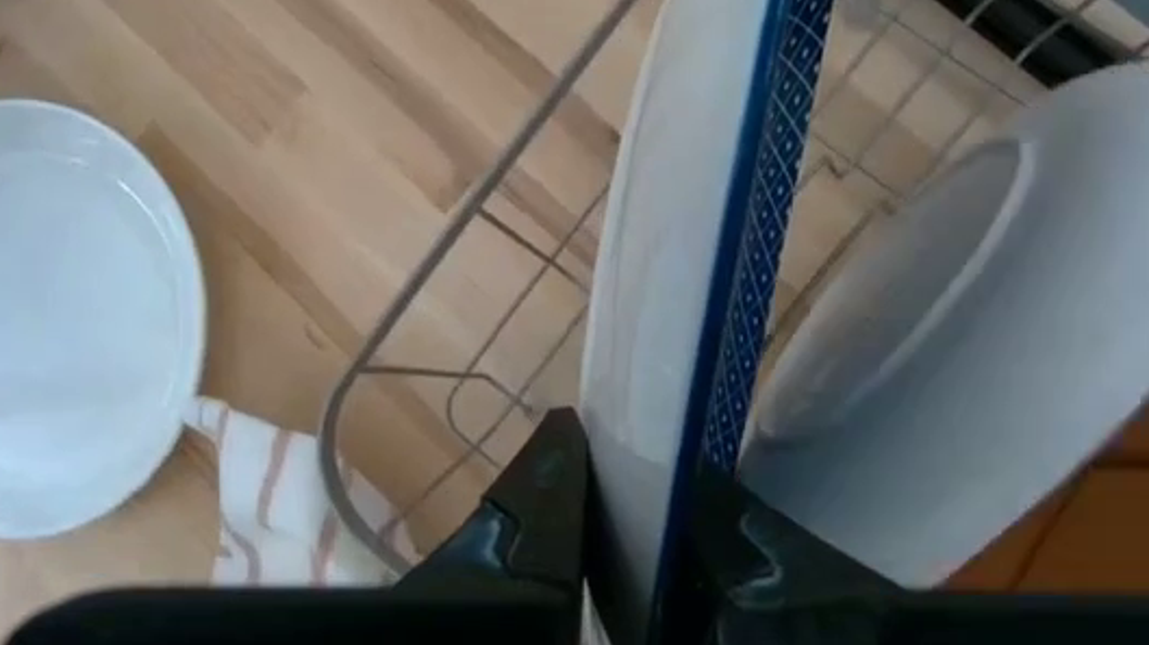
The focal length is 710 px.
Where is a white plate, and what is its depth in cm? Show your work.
Location: (22, 283)
Edge pixels: (20, 100), (20, 537)
Size in pixels = 537 − 100 = 437 px
Real size ≈ 24.8 cm
Depth = focal length × real size ÷ size in pixels = 710 × 24.8 ÷ 437 = 40.3 cm
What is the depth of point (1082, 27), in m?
0.30
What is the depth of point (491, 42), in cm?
35.8
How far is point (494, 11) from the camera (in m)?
0.36
